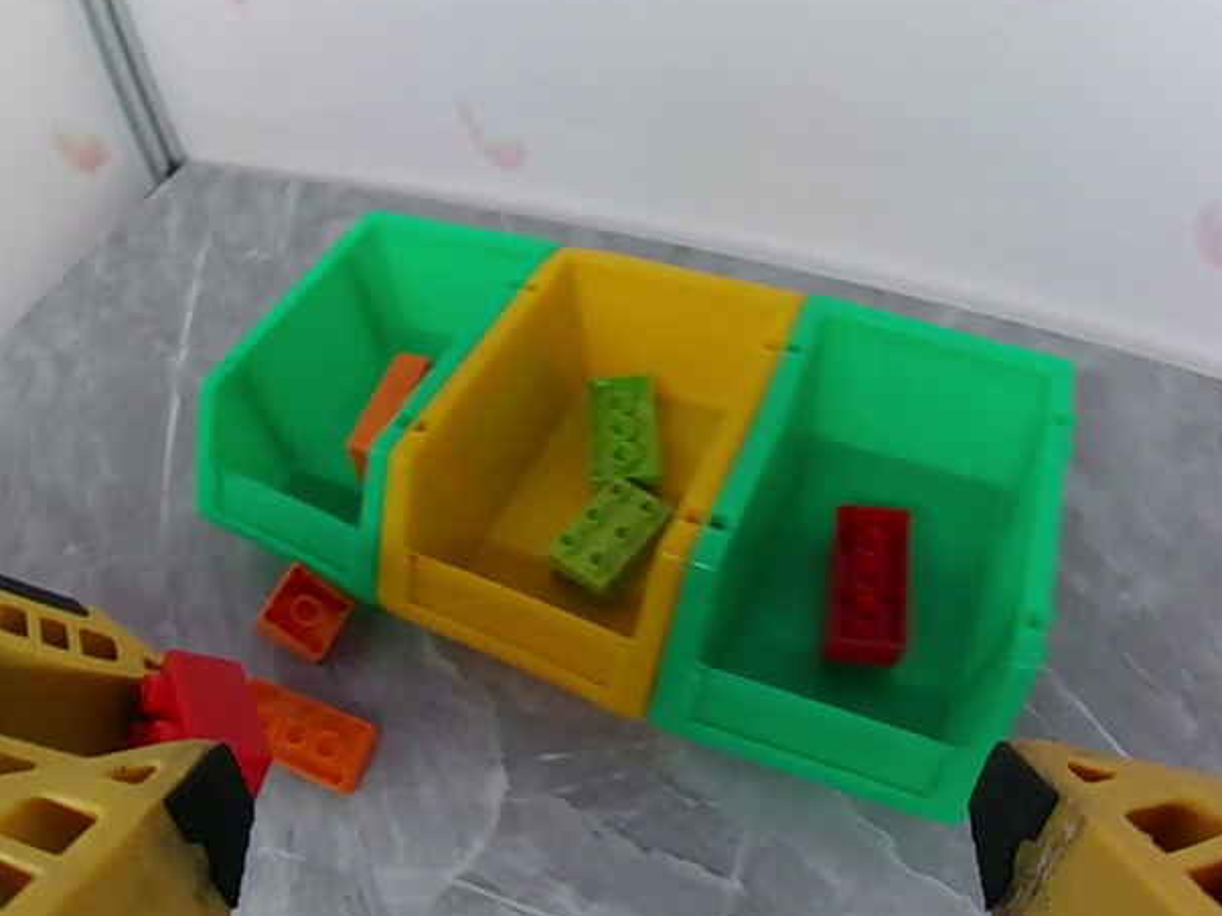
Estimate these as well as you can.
Query: Holding which one near the lens would let the robot see less of the scene, the yellow bin seen at column 489, row 469 or the light green lego seen at column 623, row 519?
[A] the yellow bin
[B] the light green lego
Result: [A]
Query: Would it be wrong to deny that the light green lego seen at column 623, row 519 is to the right of the red lego seen at column 866, row 631, from the camera's perspective?
[A] yes
[B] no
Result: [B]
Query: If the red lego seen at column 866, row 631 were set centered on the yellow bin seen at column 489, row 469, would some of the yellow bin seen at column 489, row 469 still show around it when seen from above?
[A] no
[B] yes
Result: [B]
Query: To grab the light green lego seen at column 623, row 519 from the side while staying clear of the red lego seen at column 866, row 631, approach from its right or left side, camera's view?
[A] right
[B] left
Result: [B]
